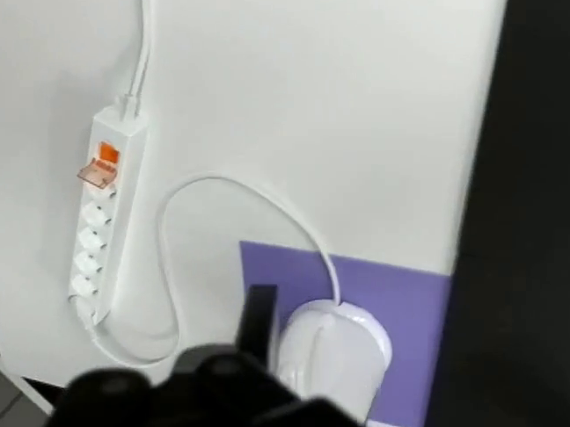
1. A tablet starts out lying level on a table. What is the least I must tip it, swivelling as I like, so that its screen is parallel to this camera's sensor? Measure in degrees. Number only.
37
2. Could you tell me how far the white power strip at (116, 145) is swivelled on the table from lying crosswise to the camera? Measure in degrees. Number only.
73
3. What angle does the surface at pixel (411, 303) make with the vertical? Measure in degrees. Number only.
89
